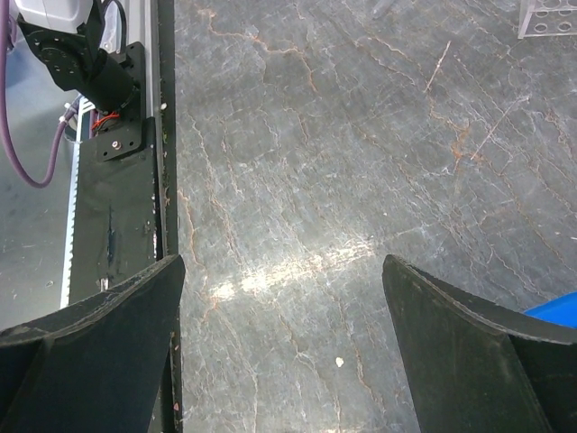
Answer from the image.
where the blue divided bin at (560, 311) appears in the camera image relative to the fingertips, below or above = Below.
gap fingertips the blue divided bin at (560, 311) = 160 mm.
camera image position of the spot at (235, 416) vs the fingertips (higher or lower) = Lower.
